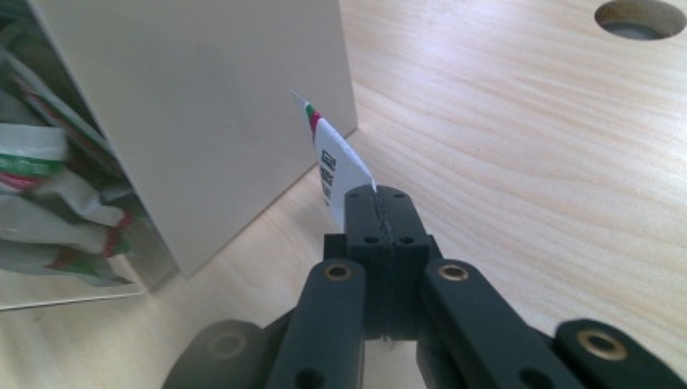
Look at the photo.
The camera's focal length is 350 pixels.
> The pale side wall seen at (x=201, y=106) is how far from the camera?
5.1 in, roughly.
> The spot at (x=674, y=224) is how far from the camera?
6.0 in, roughly.
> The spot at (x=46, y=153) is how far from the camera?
4.2 in, roughly.
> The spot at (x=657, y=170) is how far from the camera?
6.6 in, roughly.
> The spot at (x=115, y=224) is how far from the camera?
5.5 in, roughly.
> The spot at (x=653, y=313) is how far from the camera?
5.3 in, roughly.
